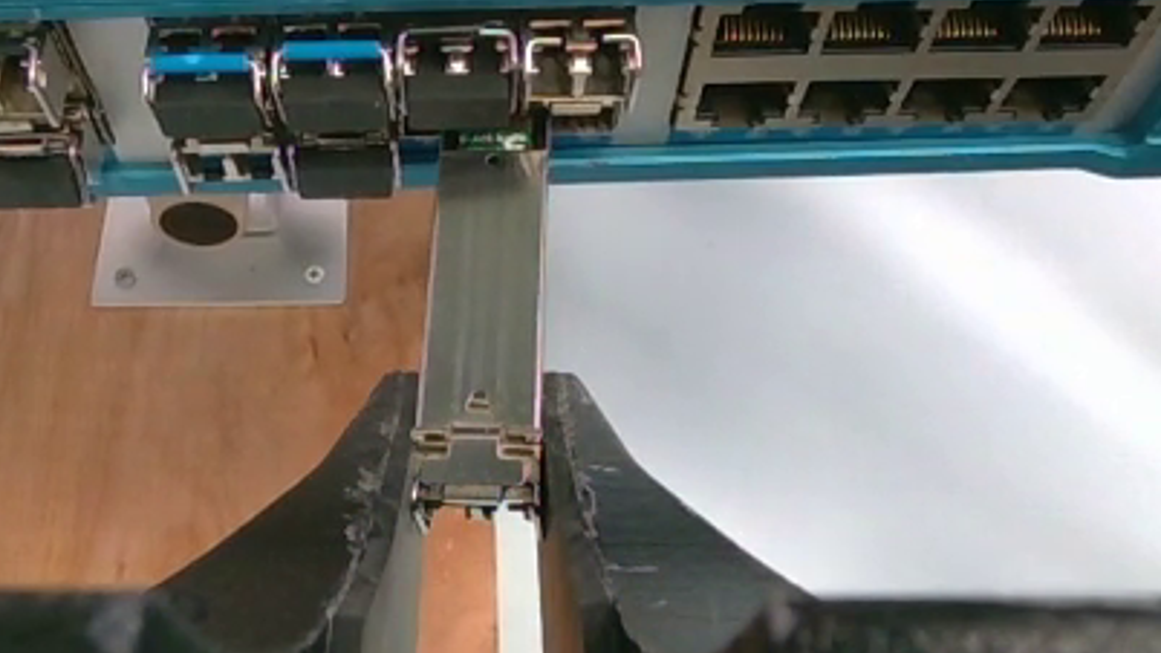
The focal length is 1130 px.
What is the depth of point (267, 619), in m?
0.073
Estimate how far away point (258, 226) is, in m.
0.461
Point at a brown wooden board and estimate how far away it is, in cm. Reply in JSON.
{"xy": [85, 446], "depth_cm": 41.1}
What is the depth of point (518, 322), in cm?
13.0
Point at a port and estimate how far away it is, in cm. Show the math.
Pixel: (1041, 99)
Edges: (1006, 98), (1093, 98)
Span in pixels = 1093 − 1006 = 87 px
Actual span ≈ 1.2 cm
Distance = focal length × actual span / span in pixels = 1130 × 1.2 / 87 = 15.6 cm
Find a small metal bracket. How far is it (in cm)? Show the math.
Pixel: (290, 252)
Edges: (99, 249), (345, 249)
Span in pixels = 345 − 99 = 246 px
Actual span ≈ 9.9 cm
Distance = focal length × actual span / span in pixels = 1130 × 9.9 / 246 = 45.5 cm
